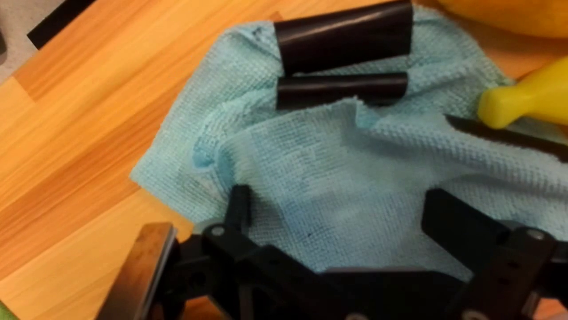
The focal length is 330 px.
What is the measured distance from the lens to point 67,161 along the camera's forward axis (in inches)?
6.64

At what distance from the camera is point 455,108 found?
136 mm

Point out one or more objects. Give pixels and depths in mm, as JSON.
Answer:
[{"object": "desk", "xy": [88, 133], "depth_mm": 163}, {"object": "blue towel", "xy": [311, 155], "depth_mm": 147}]

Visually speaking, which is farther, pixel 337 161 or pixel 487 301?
pixel 337 161

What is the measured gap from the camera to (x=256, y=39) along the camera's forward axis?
0.430 ft

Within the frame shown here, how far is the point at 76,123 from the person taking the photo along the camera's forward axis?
162 millimetres

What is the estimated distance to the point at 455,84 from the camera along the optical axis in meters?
0.132

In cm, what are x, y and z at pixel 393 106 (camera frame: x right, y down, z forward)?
(4.6, -2.3, 13.8)

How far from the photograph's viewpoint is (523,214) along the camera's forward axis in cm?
14.1

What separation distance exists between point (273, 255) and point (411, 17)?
0.100 m

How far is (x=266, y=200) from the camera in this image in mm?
153

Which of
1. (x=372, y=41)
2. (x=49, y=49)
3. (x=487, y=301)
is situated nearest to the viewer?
(x=487, y=301)

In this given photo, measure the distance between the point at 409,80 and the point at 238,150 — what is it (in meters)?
0.077

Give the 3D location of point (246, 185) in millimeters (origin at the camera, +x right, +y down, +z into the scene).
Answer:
(-18, 11, 152)

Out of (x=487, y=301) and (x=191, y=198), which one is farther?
(x=191, y=198)

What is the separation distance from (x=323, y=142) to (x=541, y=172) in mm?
87

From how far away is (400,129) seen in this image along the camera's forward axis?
0.132 m

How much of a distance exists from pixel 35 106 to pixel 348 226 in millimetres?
164
